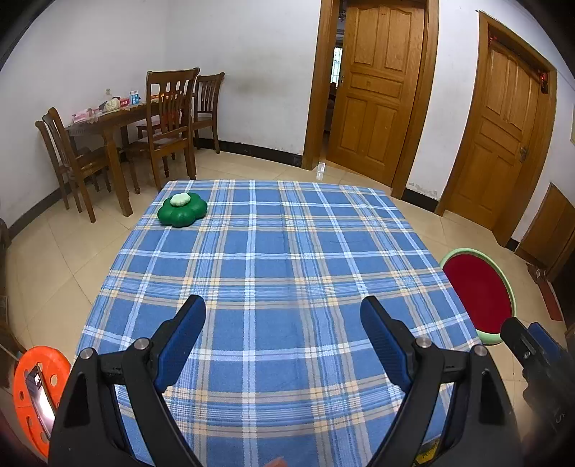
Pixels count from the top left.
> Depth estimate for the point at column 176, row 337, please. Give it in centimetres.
Maybe 7.5 cm.
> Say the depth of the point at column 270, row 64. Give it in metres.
1.549 m.
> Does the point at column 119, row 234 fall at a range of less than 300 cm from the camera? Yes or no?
yes
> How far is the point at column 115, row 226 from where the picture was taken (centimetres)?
I'd estimate 118.8 cm.
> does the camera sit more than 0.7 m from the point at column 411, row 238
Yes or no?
no
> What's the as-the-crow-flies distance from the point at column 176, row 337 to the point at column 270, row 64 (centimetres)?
The distance is about 218.1 cm.
